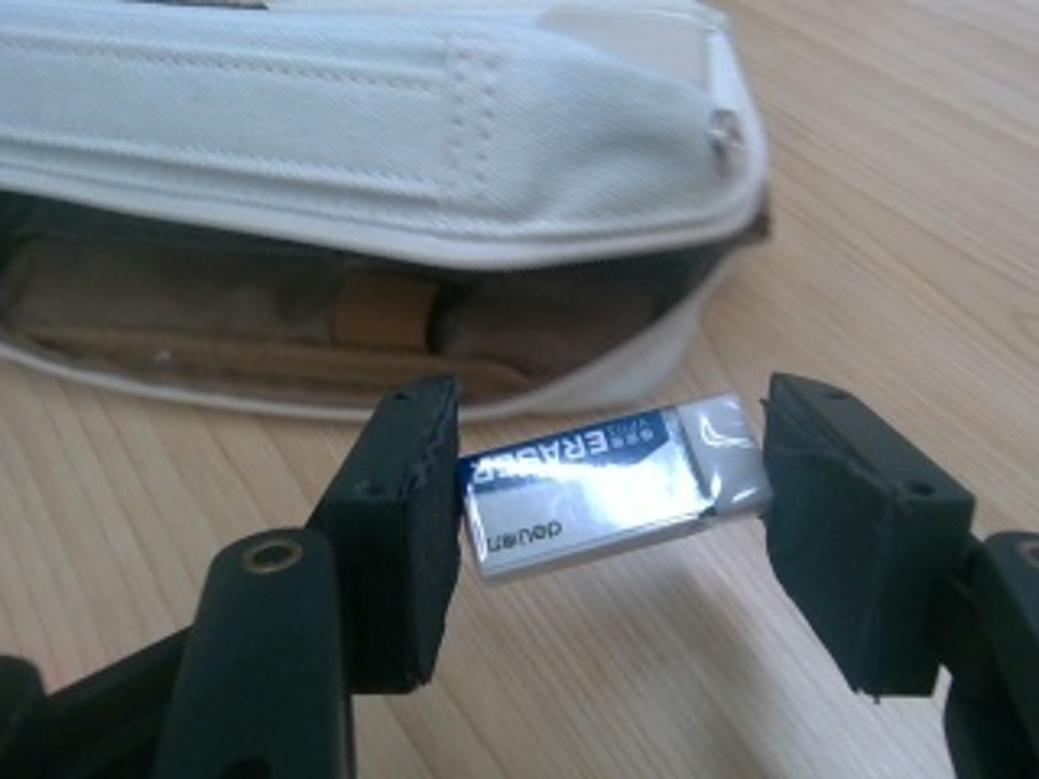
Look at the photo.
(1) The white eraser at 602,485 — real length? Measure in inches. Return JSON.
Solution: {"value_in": 1.5}
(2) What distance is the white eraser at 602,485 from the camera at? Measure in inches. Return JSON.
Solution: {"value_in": 3.5}
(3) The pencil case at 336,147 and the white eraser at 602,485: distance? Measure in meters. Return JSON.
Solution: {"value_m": 0.077}
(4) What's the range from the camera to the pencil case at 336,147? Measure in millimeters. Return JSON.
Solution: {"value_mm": 122}
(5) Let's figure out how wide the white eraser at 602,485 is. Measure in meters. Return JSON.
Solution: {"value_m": 0.016}
